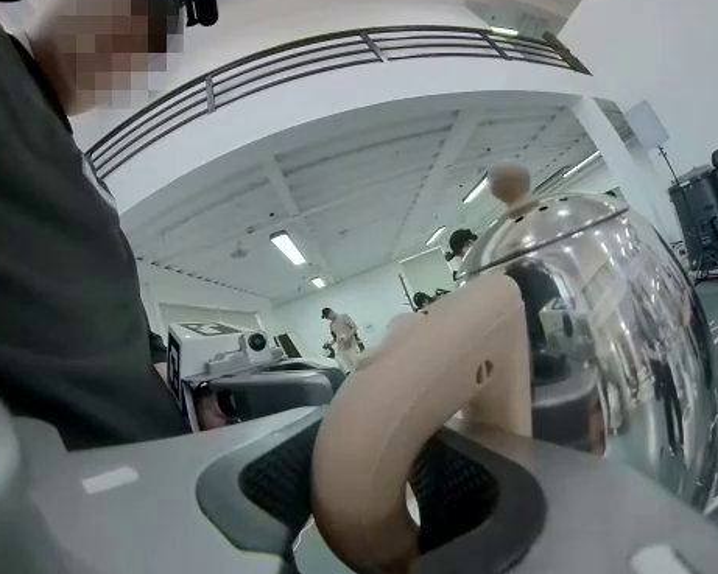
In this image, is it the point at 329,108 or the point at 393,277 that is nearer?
the point at 329,108

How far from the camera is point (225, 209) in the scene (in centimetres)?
220.6

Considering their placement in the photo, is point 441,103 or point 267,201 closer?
point 441,103

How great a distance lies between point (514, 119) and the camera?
2265 mm

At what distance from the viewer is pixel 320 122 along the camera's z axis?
4.624 feet

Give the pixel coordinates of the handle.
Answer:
(397, 417)

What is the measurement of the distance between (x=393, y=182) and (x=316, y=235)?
57.88 inches

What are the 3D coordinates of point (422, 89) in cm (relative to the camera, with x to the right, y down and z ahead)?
(45.5, -150.9, 144.9)

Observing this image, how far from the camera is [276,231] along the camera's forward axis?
3031 millimetres

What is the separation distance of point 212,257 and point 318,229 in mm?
1588

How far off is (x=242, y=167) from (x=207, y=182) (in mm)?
277

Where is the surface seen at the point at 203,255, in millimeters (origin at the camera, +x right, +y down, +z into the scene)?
(-2058, -418, 2835)

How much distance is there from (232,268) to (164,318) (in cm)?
131.1

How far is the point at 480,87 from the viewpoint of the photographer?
57.90 inches

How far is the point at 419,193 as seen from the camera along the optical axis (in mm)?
3680

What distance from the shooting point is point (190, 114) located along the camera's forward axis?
1542 mm

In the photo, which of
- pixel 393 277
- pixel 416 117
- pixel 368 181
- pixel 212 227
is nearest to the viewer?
pixel 416 117

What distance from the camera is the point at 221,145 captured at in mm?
1359
